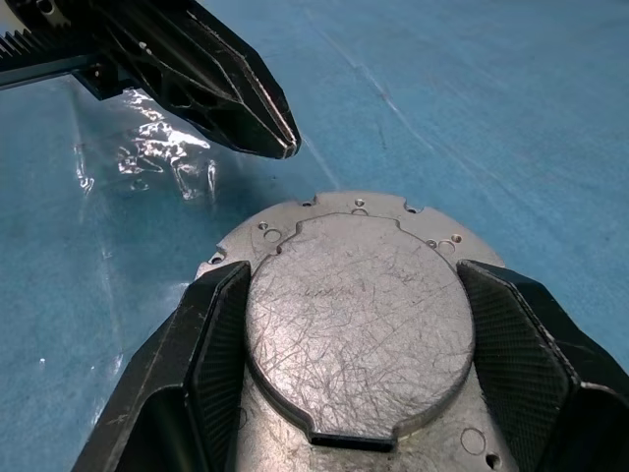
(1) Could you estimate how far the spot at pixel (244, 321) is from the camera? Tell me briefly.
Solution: The z-distance from the camera to the spot at pixel (244, 321) is 89 millimeters.
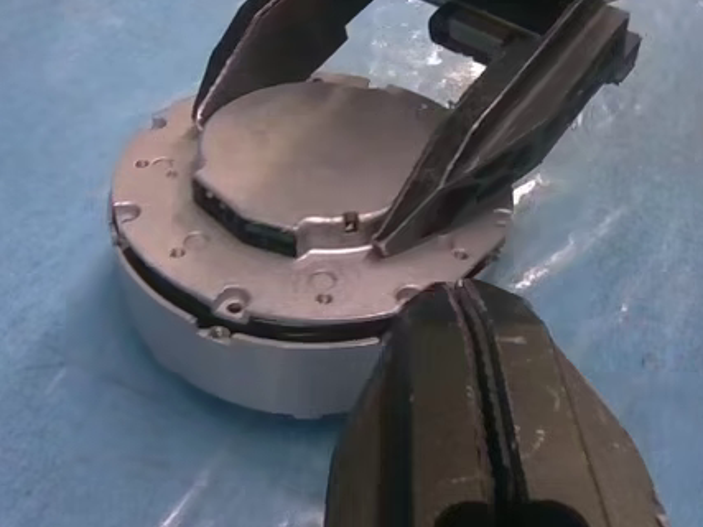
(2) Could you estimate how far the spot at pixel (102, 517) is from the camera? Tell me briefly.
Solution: The z-distance from the camera to the spot at pixel (102, 517) is 132 millimeters.
